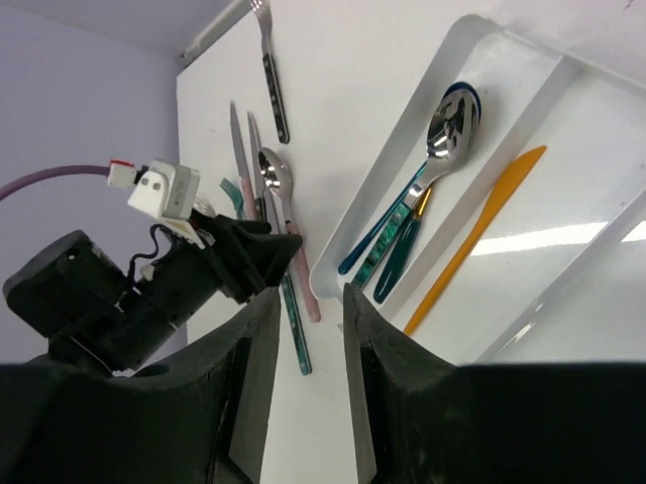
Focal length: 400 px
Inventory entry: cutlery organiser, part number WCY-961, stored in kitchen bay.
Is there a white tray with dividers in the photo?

Yes, a white tray with dividers is on the right side.

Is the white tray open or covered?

Open, with no lid

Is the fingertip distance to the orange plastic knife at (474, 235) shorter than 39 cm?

yes

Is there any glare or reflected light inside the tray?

Yes, a bright streak of reflected light shows on the bottom of the tray.

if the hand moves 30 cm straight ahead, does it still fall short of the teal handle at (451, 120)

no

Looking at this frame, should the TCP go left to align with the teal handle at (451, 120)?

no

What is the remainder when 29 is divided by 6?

The remainder is 5, because 6 times 4 is 24 and 29 minus 24 is 5.

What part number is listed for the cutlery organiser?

WCY-961

